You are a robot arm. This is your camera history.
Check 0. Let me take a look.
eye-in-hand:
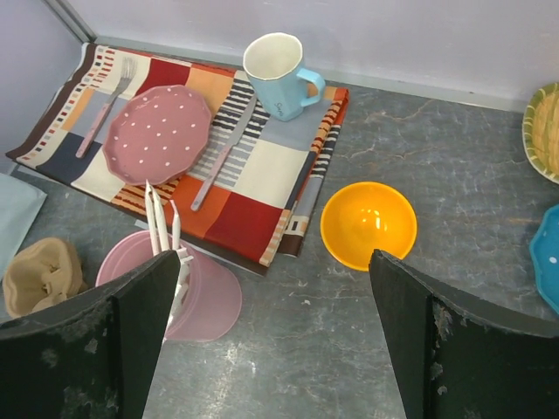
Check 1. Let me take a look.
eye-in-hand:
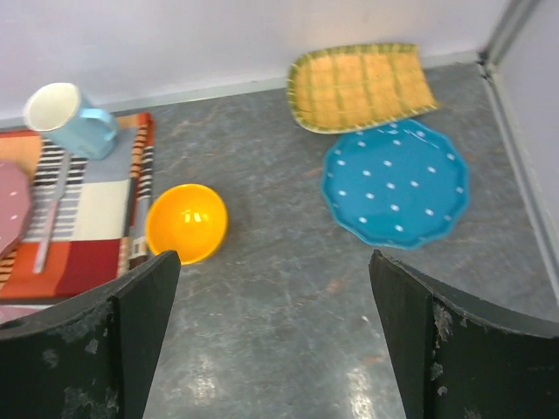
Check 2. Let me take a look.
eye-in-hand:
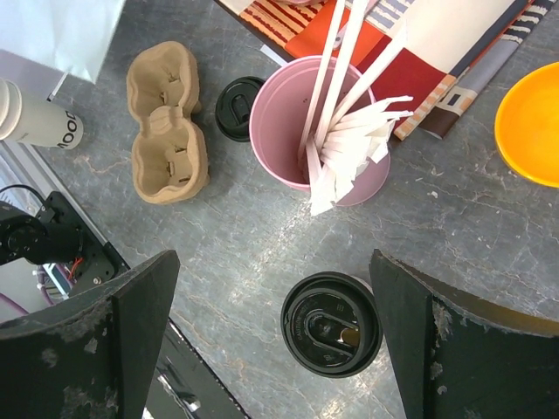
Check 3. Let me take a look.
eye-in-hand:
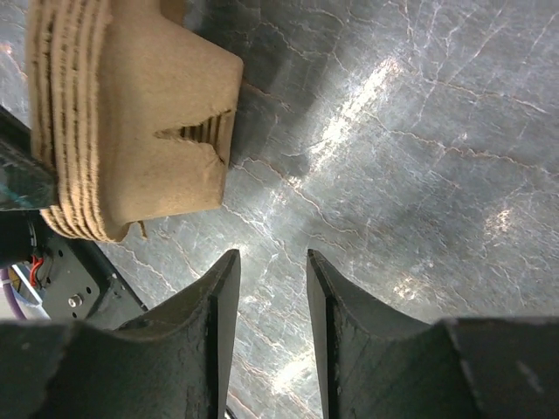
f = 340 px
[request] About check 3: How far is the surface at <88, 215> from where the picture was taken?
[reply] It's roughly 0.115 meters from the lens.
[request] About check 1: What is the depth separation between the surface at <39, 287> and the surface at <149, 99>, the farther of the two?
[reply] Looks like 0.111 meters.
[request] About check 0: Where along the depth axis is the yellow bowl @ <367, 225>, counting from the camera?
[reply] Roughly 0.439 meters from the viewpoint.
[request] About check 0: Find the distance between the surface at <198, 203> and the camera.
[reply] 0.518 meters.
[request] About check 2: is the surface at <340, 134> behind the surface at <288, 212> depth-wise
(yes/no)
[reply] no
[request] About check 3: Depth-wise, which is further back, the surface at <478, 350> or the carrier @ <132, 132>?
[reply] The carrier @ <132, 132> is further away.
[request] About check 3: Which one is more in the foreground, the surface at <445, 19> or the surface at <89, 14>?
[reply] The surface at <89, 14>, it seems.
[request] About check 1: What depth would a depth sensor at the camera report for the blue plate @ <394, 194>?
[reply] Looks like 0.475 meters.
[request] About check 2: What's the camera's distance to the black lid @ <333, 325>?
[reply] I'd estimate 0.280 meters.
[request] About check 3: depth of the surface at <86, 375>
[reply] Depth: 0.036 meters.
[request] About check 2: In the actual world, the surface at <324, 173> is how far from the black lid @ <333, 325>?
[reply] Just about 0.126 meters.
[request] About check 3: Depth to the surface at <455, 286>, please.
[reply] Close to 0.152 meters.
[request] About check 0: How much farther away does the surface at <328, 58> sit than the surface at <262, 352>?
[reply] 0.141 meters behind.
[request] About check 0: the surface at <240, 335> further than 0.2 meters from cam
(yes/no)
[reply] yes
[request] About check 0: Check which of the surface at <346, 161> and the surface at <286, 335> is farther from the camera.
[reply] The surface at <346, 161> is the farther one.
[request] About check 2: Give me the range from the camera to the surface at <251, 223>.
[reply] Roughly 0.449 meters.
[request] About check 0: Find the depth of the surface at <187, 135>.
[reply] Roughly 0.567 meters.
